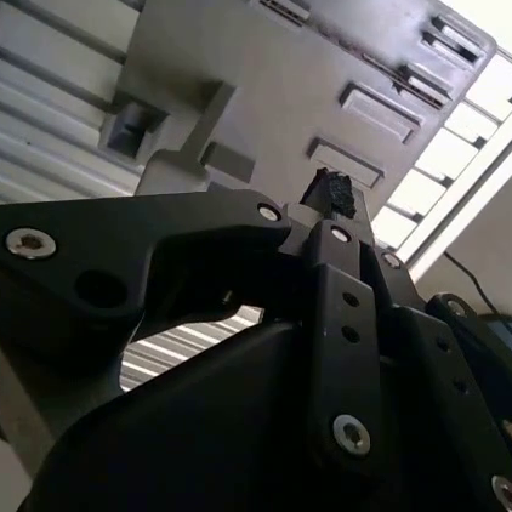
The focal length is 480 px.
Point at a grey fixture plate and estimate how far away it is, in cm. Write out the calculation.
Pixel: (360, 23)
Endpoints: (145, 0), (445, 121)
Apparent span = √((445 − 145)² + (121 − 0)²) = 323 px
Actual span ≈ 21.8 cm
Depth = focal length × actual span / apparent span = 480 × 21.8 / 323 = 32.4 cm
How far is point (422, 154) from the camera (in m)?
0.37
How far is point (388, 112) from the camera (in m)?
0.34
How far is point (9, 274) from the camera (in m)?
0.06
